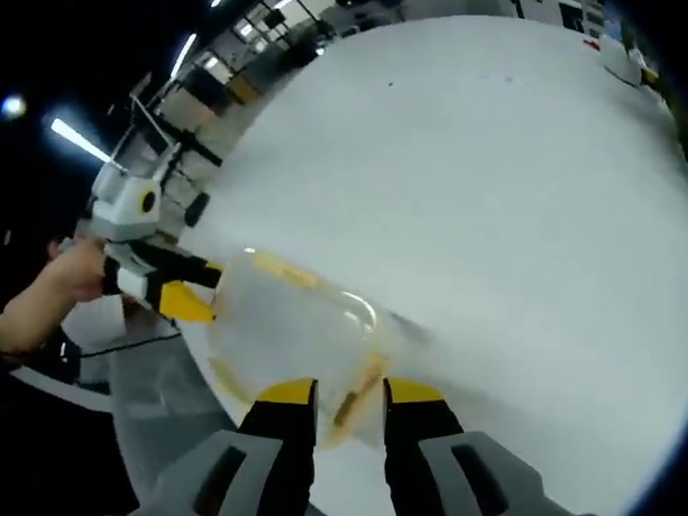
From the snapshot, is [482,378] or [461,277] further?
[461,277]

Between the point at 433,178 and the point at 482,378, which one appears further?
the point at 433,178

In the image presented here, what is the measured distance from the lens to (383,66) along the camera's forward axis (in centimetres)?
39.8

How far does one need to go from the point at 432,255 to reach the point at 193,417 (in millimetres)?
395

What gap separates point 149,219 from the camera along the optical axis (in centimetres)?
19.3

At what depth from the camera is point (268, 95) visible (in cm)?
305.9

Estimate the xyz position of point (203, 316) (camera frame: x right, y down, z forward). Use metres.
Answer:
(-0.113, 0.046, 0.163)

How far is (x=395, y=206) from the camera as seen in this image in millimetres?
238

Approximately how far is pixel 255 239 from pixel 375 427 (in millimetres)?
298

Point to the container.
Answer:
[287, 320]

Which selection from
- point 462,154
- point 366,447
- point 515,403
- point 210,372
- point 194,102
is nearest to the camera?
point 515,403

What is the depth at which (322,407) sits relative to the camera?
189 millimetres

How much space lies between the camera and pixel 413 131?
26.9 centimetres

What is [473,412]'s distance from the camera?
13.1 centimetres

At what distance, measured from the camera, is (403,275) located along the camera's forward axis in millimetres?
206

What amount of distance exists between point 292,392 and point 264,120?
0.718 meters

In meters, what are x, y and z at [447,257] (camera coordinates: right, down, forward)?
(0.088, -0.001, 0.191)

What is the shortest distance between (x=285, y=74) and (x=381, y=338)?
4727 millimetres
